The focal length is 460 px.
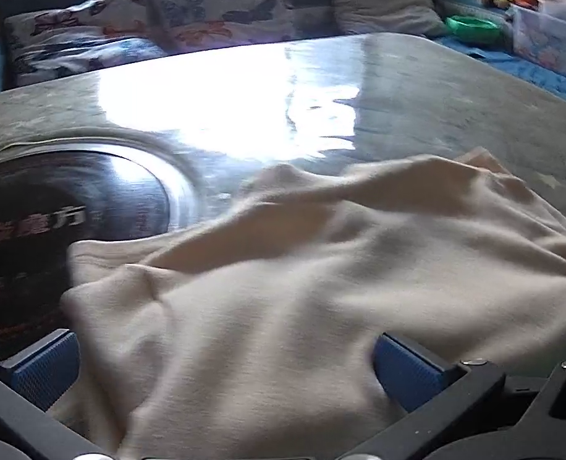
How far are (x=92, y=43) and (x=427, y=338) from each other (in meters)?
1.761

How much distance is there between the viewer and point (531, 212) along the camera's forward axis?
10.07 inches

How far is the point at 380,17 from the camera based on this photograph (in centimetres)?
206.5

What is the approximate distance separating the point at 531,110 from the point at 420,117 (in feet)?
0.516

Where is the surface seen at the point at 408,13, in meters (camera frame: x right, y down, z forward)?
(0.659, -1.078, 2.083)

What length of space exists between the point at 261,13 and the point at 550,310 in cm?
198.5

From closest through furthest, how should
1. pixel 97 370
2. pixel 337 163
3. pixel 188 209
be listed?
pixel 97 370
pixel 188 209
pixel 337 163

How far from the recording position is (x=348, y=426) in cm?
13.4

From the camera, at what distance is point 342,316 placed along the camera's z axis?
17.5 cm

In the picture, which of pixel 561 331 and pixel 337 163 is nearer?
pixel 561 331

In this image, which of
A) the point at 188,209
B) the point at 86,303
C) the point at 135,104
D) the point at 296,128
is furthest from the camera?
the point at 135,104

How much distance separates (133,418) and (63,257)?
0.144 m

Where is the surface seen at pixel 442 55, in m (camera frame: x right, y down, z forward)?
(0.235, -0.247, 0.603)

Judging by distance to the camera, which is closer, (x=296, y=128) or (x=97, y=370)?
(x=97, y=370)

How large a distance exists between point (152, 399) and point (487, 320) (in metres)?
0.132

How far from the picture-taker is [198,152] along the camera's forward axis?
0.343 m

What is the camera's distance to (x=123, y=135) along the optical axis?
14.71 inches

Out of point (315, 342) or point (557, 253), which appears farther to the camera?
point (557, 253)

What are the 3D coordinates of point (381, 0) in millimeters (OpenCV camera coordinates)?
(525, -1143, 2079)

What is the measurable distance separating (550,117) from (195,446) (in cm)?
48.4

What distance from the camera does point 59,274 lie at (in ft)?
0.755

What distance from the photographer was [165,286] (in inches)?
7.76

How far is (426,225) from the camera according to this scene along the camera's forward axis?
236mm
